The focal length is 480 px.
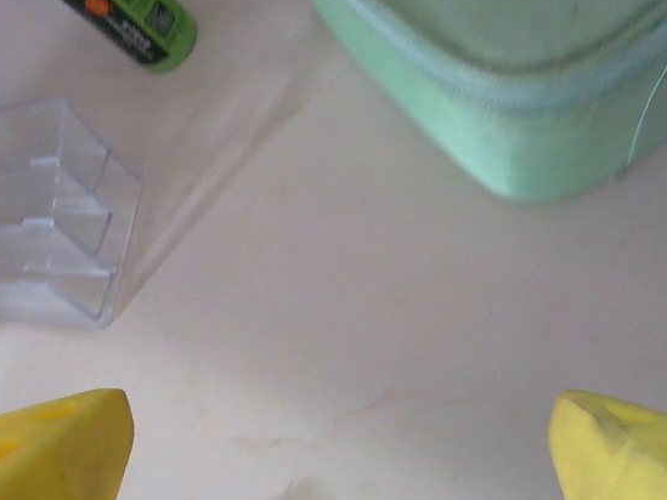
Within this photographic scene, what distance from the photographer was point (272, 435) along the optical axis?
0.748 feet

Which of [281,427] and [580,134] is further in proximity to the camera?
[281,427]

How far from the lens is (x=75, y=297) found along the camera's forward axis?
29.8 cm

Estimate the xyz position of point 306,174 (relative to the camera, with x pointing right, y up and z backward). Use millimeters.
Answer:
(-15, 41, -261)

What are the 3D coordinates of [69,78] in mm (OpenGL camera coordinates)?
(-202, 132, -361)

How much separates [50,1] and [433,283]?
40.8cm

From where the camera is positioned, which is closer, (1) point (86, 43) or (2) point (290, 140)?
(2) point (290, 140)

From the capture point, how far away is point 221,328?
25.4 centimetres

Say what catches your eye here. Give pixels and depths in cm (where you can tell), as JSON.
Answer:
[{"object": "green bottle", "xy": [112, 1], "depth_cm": 27.1}, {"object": "clear plastic box", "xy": [39, 214]}, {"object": "mint-green zip case", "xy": [519, 62], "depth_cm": 13.9}]

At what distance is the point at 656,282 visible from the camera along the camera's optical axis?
18.8 centimetres

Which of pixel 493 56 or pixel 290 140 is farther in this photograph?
pixel 290 140

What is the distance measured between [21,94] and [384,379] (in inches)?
14.50

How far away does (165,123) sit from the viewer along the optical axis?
31.1cm

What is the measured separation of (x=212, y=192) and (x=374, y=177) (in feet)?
0.326

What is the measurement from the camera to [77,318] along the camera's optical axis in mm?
293

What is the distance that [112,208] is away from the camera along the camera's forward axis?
1.001ft

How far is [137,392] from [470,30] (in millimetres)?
240

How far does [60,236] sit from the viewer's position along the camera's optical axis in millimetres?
318
